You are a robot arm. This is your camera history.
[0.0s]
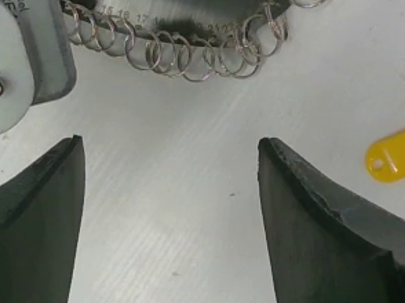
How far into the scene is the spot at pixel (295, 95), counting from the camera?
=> The camera's distance to the spot at pixel (295, 95) comes out to 0.281 m.
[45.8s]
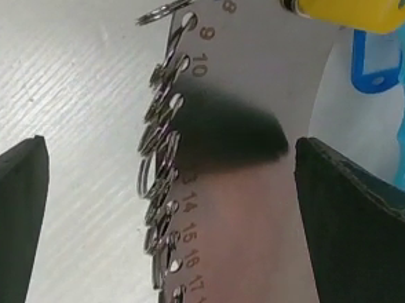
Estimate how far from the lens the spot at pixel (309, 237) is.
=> Relative to the camera, the spot at pixel (309, 237) sits at a depth of 0.137 m.
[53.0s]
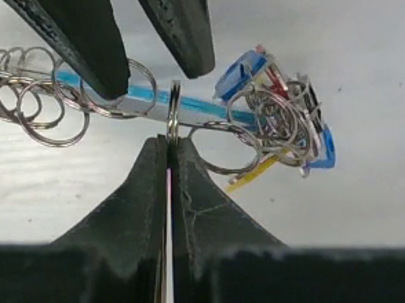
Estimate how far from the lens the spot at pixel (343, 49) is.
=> The distance from the camera to the spot at pixel (343, 49) is 0.287 m.
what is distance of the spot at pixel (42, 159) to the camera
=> The distance from the camera to the spot at pixel (42, 159) is 0.293 m.
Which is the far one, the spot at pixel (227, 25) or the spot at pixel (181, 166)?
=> Of the spot at pixel (227, 25) and the spot at pixel (181, 166), the more distant from the viewpoint is the spot at pixel (227, 25).
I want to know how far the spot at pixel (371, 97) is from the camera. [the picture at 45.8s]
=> The distance from the camera to the spot at pixel (371, 97) is 0.216 m.
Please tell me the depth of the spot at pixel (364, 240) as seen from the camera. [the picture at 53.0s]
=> Measured from the camera, the spot at pixel (364, 240) is 0.312 m away.
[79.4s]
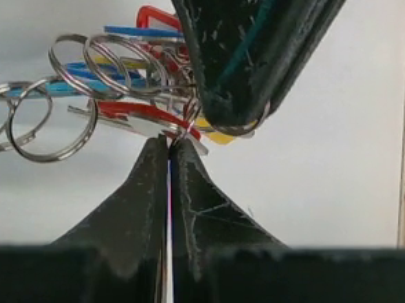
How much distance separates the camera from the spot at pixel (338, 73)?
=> From the lens, the spot at pixel (338, 73) is about 0.409 m away.
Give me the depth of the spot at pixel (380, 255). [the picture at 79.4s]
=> The picture puts the spot at pixel (380, 255) at a depth of 0.035 m.
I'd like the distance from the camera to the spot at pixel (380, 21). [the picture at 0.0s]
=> The range from the camera to the spot at pixel (380, 21) is 0.273 m.
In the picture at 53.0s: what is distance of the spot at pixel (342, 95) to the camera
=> Along the camera's viewing axis, the spot at pixel (342, 95) is 0.293 m out.
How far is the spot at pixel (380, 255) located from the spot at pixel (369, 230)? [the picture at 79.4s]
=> In the real scene, the spot at pixel (380, 255) and the spot at pixel (369, 230) are separated by 0.439 m, point to point.
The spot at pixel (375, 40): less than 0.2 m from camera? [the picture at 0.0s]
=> no
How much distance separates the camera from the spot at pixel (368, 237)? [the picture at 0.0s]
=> The spot at pixel (368, 237) appears at a camera distance of 0.084 m.
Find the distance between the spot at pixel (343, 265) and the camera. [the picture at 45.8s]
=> From the lens, the spot at pixel (343, 265) is about 0.112 m away.
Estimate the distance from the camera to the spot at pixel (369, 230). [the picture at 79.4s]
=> Measured from the camera, the spot at pixel (369, 230) is 0.452 m away.
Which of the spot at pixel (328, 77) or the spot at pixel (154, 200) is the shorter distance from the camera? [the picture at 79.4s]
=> Comparing how far the spot at pixel (328, 77) and the spot at pixel (154, 200) are from the camera, the nearer is the spot at pixel (154, 200).
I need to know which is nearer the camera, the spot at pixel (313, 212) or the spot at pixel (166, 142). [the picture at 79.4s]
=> Checking the spot at pixel (313, 212) against the spot at pixel (166, 142), the one with less depth is the spot at pixel (166, 142).
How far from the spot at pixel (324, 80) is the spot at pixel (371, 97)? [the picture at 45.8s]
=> The actual distance between the spot at pixel (371, 97) and the spot at pixel (324, 80) is close to 0.019 m.
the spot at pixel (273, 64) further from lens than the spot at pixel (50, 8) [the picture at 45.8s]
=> no
